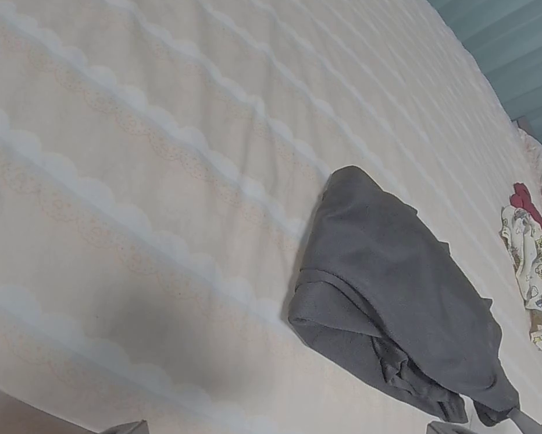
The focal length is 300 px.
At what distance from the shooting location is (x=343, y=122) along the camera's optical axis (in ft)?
1.124

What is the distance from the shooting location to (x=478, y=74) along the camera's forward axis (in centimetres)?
100.0

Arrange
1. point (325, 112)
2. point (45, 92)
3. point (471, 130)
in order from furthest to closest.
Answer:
point (471, 130)
point (325, 112)
point (45, 92)

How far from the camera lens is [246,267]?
0.213 m

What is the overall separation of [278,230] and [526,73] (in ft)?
5.976

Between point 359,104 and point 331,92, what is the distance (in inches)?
1.94

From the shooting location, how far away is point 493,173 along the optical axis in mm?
667

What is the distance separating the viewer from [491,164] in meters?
0.681

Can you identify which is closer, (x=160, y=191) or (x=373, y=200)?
(x=160, y=191)

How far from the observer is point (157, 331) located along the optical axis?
0.167m

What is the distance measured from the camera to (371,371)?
0.233 m

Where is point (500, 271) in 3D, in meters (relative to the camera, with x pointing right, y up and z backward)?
(0.466, -0.091, -0.512)

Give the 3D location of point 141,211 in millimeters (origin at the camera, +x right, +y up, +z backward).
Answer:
(-82, 5, -187)

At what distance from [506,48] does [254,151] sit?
5.573 feet

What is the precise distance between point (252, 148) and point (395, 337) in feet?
0.645

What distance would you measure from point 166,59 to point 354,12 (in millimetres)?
409

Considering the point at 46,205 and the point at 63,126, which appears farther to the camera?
the point at 63,126

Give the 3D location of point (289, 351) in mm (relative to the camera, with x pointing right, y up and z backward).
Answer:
(13, -98, -206)

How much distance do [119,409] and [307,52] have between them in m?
0.398

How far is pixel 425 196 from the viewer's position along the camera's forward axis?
40.3 centimetres

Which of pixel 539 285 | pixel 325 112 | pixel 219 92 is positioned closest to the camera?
pixel 219 92

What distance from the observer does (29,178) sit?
15.6cm

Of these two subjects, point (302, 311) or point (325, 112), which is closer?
point (302, 311)
